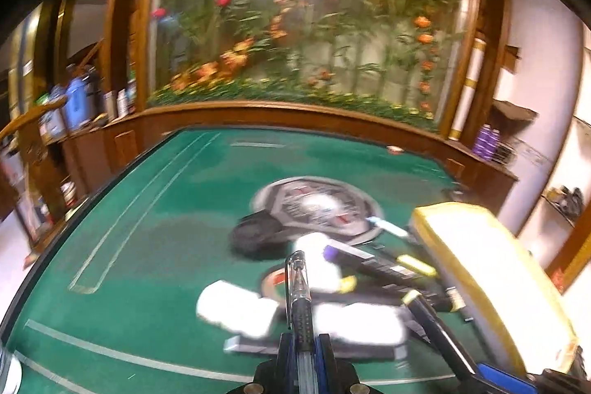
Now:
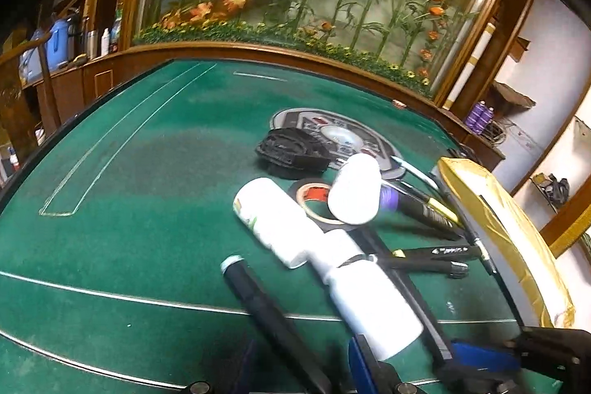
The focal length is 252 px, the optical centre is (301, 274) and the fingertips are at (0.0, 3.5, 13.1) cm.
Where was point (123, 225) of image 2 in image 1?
[134, 301]
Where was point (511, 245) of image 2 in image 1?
[480, 291]
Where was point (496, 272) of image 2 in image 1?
[472, 319]
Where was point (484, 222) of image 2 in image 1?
[455, 270]
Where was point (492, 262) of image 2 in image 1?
[468, 309]
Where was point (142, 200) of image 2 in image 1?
[149, 281]
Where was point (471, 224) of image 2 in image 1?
[446, 273]
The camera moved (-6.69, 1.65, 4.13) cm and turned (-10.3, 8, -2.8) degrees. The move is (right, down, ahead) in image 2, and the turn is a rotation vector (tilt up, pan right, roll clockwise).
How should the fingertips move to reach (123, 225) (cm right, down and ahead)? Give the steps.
Same point in image 1: (134, 301)
Lens distortion: too large to triangulate
Depth by eye: about 14.2 cm
Right of the camera: about -12.5 cm
Down from the camera: about -3.4 cm
From the fingertips = (right, down, depth) - fingertips = (-12.5, -3.4, 14.2) - (0.0, 3.5, 13.1) = (-12.5, -6.9, 1.1) cm
Between the fingers? no
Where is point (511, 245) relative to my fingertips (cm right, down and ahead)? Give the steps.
Same point in image 1: (480, 291)
Lens distortion: too large to triangulate
Depth by eye: about 20.6 cm
Right of the camera: about 23.2 cm
Down from the camera: about -3.3 cm
From the fingertips = (right, down, depth) - fingertips = (23.2, -3.3, 20.6) - (0.0, 3.5, 13.1) = (23.2, -6.8, 7.5) cm
Between the fingers? no
